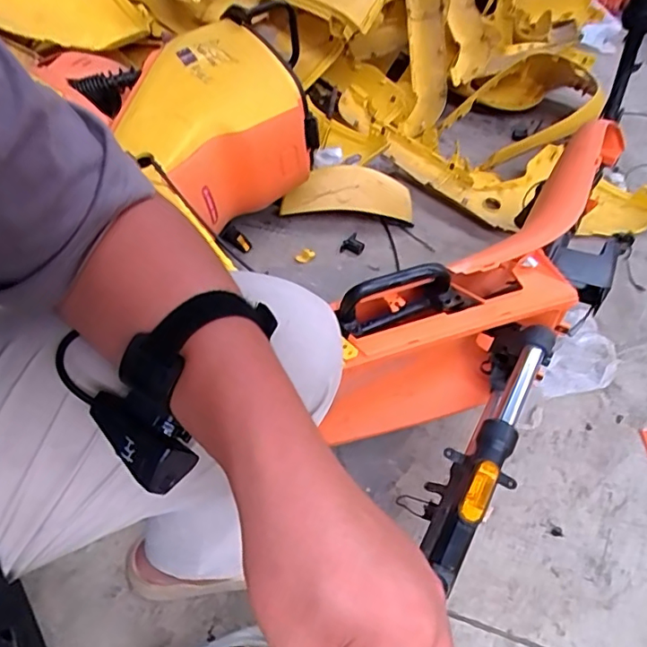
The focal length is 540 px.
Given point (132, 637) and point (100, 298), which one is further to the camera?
point (132, 637)

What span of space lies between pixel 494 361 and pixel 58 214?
0.642 m

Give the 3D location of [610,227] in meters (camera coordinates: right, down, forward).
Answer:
(0.729, -0.244, 1.413)

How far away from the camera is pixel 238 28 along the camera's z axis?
3.463 feet

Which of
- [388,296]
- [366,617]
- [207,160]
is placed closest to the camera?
[366,617]

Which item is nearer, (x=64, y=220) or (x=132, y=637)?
(x=64, y=220)

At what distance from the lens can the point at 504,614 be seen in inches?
28.70

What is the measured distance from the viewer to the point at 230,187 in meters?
1.043

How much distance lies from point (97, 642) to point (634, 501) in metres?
0.812

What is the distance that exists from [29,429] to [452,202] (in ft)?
3.842

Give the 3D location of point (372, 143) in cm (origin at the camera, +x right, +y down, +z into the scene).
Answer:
(11.8, -43.6, 133.3)

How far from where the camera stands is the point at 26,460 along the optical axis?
35.3 centimetres

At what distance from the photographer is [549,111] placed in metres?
2.131

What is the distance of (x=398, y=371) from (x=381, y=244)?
518 mm

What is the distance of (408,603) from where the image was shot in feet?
0.696

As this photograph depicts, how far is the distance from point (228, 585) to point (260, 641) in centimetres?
7.7

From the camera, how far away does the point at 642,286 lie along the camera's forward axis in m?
1.275

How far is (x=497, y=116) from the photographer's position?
5.742 ft

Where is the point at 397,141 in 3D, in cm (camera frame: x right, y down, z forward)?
(18.7, -46.2, 139.4)

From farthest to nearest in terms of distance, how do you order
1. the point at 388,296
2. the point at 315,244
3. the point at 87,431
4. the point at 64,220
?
the point at 315,244 > the point at 388,296 > the point at 87,431 > the point at 64,220

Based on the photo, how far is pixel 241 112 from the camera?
0.901 metres

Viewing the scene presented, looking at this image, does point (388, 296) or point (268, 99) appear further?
point (268, 99)

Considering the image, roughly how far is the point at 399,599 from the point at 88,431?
9.31 inches
